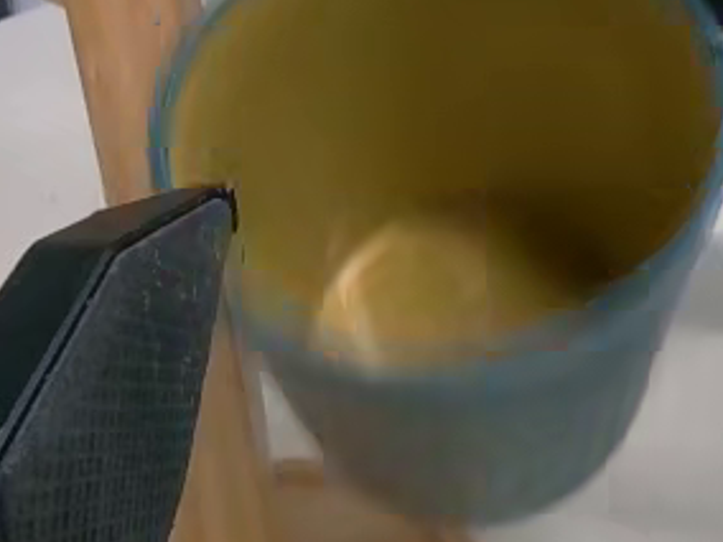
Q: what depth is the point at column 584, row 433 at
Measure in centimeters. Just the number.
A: 18.9
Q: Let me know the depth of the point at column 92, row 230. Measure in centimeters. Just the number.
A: 8.7
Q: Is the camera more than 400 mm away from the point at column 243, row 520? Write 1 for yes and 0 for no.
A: 0
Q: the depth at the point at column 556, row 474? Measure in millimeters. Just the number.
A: 201
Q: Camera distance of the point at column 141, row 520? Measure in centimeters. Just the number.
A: 8.1
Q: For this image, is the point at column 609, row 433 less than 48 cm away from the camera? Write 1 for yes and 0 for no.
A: 1
